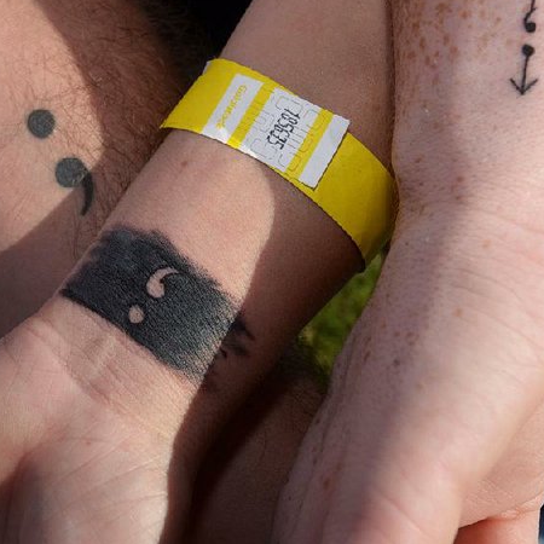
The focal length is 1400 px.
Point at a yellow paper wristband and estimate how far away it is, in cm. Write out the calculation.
Position in the image: (293, 148)
Opposite edges: (198, 80), (392, 218)
Size in the image = √((392 − 198)² + (218 − 80)²) = 238 px
Real size ≈ 6.5 cm
Depth = focal length × real size / size in the image = 1400 × 6.5 / 238 = 38.2 cm
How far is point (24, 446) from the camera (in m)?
0.366
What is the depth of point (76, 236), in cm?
40.9
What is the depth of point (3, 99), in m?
0.413
